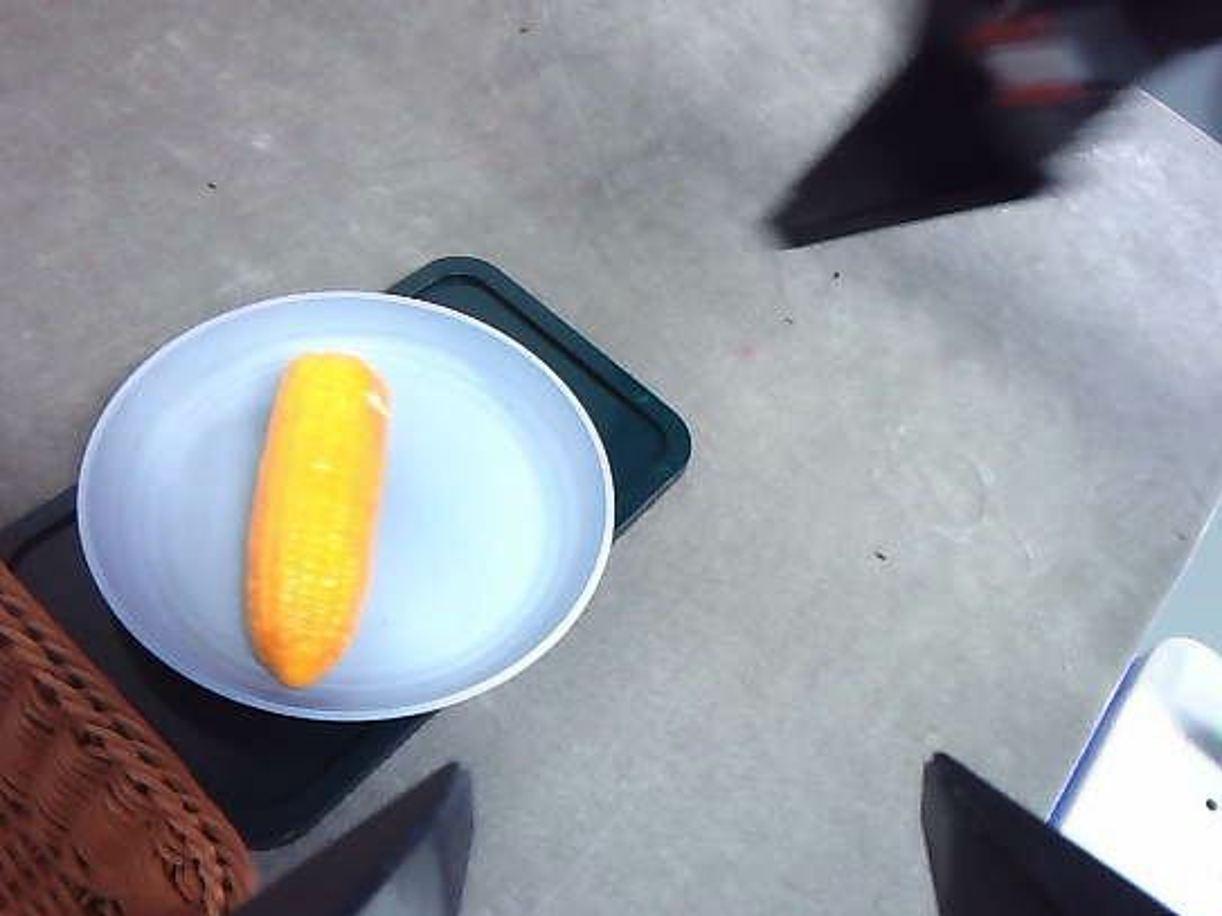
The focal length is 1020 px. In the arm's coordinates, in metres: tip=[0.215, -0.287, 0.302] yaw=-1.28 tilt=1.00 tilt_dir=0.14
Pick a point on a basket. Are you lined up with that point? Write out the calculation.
Basket: at (57, 788)
Where the gripper would land if lowered vertically: below the image
Offset right in the image ≈ -0.157 m
Offset up in the image ≈ 0.079 m
Image right, in the arm's axes = (cos(yaw), sin(yaw)) = (cos(-1.28), sin(-1.28)) = (0.287, -0.958)
Image up, in the arm's axes = (-sin(yaw), cos(yaw)) = (0.958, 0.287)
Move = offset right * image right + offset up * image up = -0.157 * (0.287, -0.958) + 0.079 * (0.958, 0.287) = (0.031, 0.173) m
Goal = tip + move = (0.215, -0.287) + (0.031, 0.173) = (0.246, -0.114) m
Distance to move = sqrt(0.031^2 + 0.173^2) = 0.176 m
Lined up (within 0.02 m)? 0.176 >= 0.02, so no
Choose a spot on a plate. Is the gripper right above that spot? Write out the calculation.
Plate: at (491, 507)
Where the gripper would land if lowered vertically: below the image
Offset right in the image ≈ -0.038 m
Offset up in the image ≈ 0.230 m
Image right, in the arm's axes = (cos(yaw), sin(yaw)) = (cos(-1.28), sin(-1.28)) = (0.287, -0.958)
Image up, in the arm's axes = (-sin(yaw), cos(yaw)) = (0.958, 0.287)
Move = offset right * image right + offset up * image up = -0.038 * (0.287, -0.958) + 0.230 * (0.958, 0.287) = (0.209, 0.102) m
Goal = tip + move = (0.215, -0.287) + (0.209, 0.102) = (0.424, -0.185) m
Distance to move = sqrt(0.209^2 + 0.102^2) = 0.233 m
Lined up (within 0.02 m)? 0.233 >= 0.02, so no
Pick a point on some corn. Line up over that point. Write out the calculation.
Corn: at (318, 512)
Where the gripper would land if lowered vertically: below the image
Offset right in the image ≈ -0.099 m
Offset up in the image ≈ 0.188 m
Image right, in the arm's axes = (cos(yaw), sin(yaw)) = (cos(-1.28), sin(-1.28)) = (0.287, -0.958)
Image up, in the arm's axes = (-sin(yaw), cos(yaw)) = (0.958, 0.287)
Move = offset right * image right + offset up * image up = -0.099 * (0.287, -0.958) + 0.188 * (0.958, 0.287) = (0.152, 0.149) m
Goal = tip + move = (0.215, -0.287) + (0.152, 0.149) = (0.367, -0.138) m
Distance to move = sqrt(0.152^2 + 0.149^2) = 0.213 m
Already lined up (within 0.02 m)? 0.213 >= 0.02, so no
